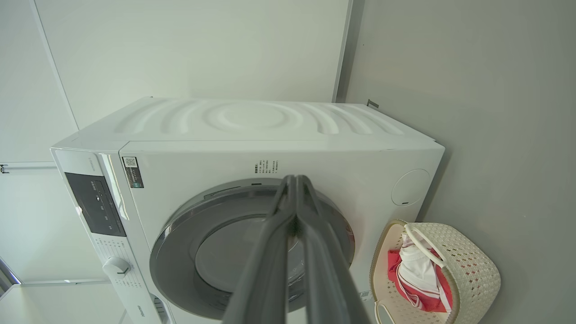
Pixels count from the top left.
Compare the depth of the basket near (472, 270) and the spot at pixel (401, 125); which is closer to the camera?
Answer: The basket near (472, 270) is in front.
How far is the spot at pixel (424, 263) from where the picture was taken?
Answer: The spot at pixel (424, 263) sits about 18.2 in away.
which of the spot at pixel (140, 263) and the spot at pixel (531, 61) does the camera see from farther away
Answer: It's the spot at pixel (140, 263).
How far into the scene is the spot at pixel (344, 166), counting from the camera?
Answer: I'd estimate 18.6 in.
